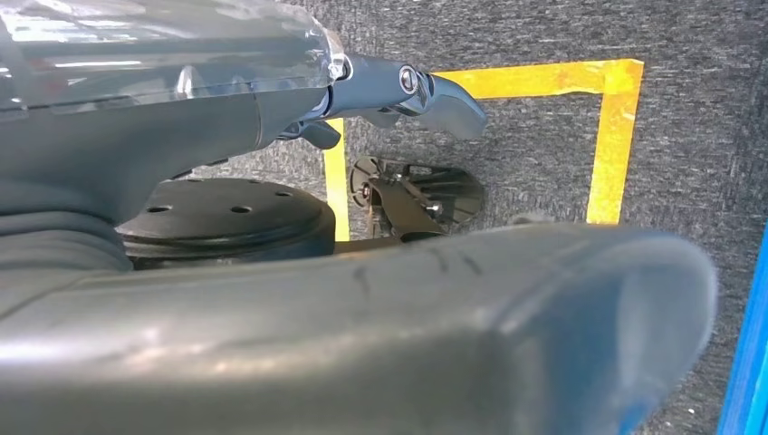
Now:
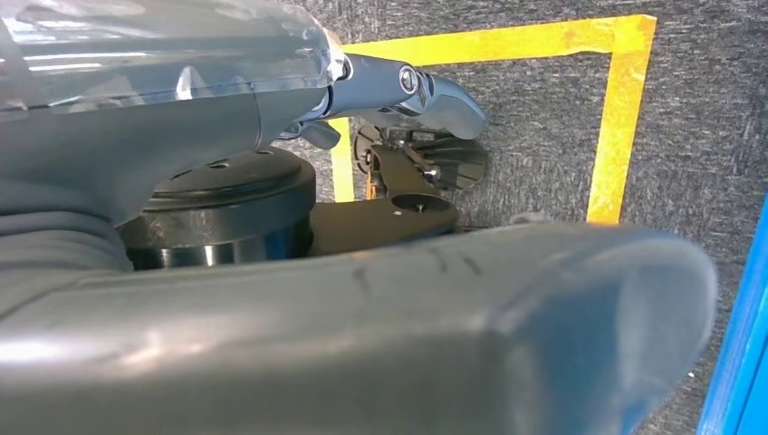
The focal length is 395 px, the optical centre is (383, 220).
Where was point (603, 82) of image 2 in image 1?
[595, 120]
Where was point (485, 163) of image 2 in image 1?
[482, 197]
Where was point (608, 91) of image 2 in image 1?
[600, 130]
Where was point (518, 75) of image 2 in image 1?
[513, 113]
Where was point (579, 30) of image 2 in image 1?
[571, 71]
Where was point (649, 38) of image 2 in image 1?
[637, 81]
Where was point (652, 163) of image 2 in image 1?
[645, 199]
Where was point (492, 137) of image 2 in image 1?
[488, 171]
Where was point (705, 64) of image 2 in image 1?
[690, 106]
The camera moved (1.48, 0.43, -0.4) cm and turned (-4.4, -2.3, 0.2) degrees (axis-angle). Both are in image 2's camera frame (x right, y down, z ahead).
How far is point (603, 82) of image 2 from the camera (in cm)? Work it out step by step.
Match in image 1: (595, 120)
Lens distortion: small
With the camera's turn undone = (595, 120) rotated by (4.4, 2.3, -0.2) degrees = (621, 83)
Disparity in x = 621 − 603 = 18 px
Pixels from centre = 621 − 383 = 238 px
Depth = (focal length × move right − pixels from centre × move ahead) ÷ disparity = (395 × 1.48 − 238 × (-0.4)) ÷ 18 = (584.6 − (-95.2)) ÷ 18 = 679.8 ÷ 18 = 37.8 cm
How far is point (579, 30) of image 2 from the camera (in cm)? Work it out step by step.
Match in image 1: (571, 71)
Lens distortion: small
With the camera's turn undone = (571, 71) rotated by (4.4, 2.3, -0.2) degrees = (597, 31)
Disparity in x = 597 − 579 = 18 px
Pixels from centre = 597 − 383 = 214 px
Depth = (focal length × move right − pixels from centre × move ahead) ÷ disparity = (395 × 1.48 − 214 × (-0.4)) ÷ 18 = (584.6 − (-85.6)) ÷ 18 = 670.2 ÷ 18 = 37.2 cm
